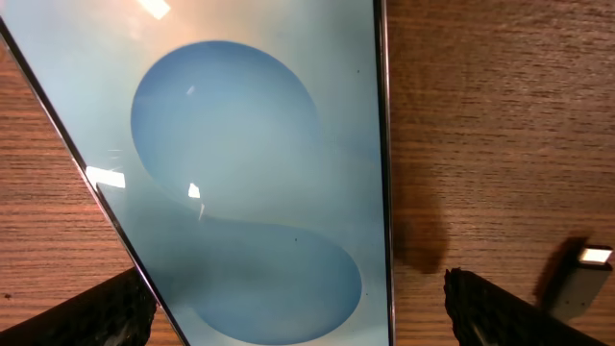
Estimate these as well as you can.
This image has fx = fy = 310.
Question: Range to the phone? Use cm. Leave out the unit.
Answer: 7

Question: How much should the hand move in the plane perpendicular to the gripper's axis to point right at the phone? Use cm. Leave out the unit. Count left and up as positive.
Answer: (2, 6)

